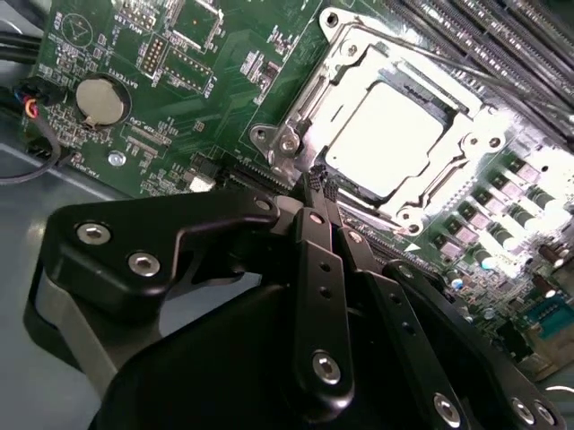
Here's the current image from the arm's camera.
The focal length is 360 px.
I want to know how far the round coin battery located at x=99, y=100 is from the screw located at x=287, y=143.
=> 8.3cm
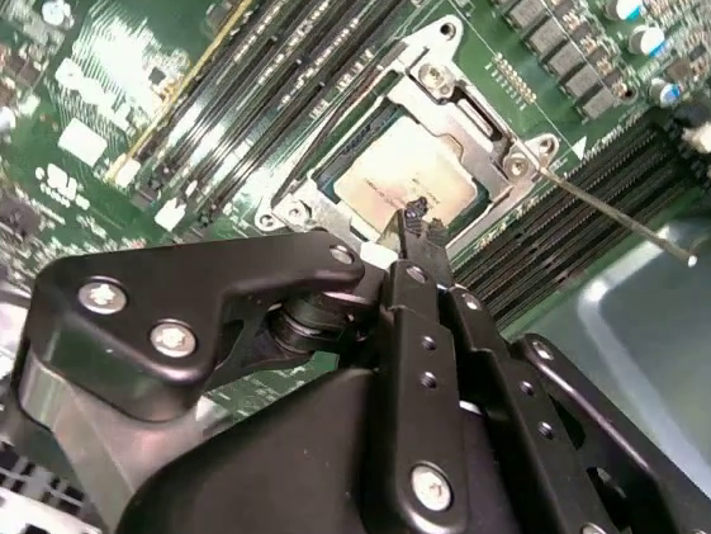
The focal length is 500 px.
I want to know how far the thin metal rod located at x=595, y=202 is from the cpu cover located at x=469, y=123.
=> 5.0cm
